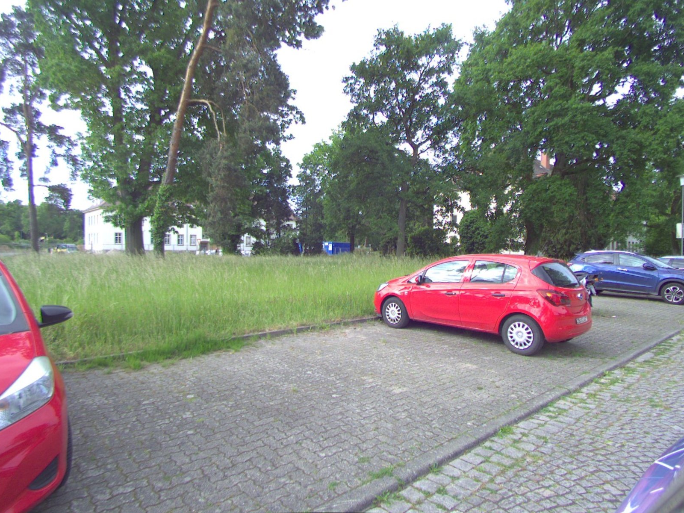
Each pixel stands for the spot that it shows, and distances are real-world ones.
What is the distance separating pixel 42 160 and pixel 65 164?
196cm

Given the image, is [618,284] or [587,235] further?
[587,235]

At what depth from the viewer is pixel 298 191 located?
52028 millimetres

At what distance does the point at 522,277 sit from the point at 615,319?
4536 millimetres

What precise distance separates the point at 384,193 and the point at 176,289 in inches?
1145

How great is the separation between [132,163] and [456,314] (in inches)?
920

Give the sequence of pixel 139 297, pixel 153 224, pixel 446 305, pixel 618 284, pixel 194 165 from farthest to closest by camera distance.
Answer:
pixel 194 165, pixel 153 224, pixel 618 284, pixel 446 305, pixel 139 297

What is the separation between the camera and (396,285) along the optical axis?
8395 millimetres

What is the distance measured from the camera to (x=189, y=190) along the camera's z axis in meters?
25.6

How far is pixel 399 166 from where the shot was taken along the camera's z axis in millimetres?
27590

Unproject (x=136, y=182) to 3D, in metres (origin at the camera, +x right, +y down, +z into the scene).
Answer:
(-13.58, -4.67, 27.51)

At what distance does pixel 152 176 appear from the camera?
89.8 feet

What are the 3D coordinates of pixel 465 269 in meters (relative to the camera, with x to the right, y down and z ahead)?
(2.09, 0.22, 7.29)

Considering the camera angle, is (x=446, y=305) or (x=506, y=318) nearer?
(x=506, y=318)

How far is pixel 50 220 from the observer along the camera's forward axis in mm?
35551

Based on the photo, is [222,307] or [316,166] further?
[316,166]

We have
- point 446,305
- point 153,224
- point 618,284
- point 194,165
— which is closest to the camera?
point 446,305

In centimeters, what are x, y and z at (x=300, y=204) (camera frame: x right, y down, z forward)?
(-523, -633, 5366)

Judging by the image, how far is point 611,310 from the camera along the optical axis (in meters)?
10.9

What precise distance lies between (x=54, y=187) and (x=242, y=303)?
1435 inches

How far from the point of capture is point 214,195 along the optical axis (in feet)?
72.3

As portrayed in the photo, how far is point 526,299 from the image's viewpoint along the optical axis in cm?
654

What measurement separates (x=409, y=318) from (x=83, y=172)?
2693 cm
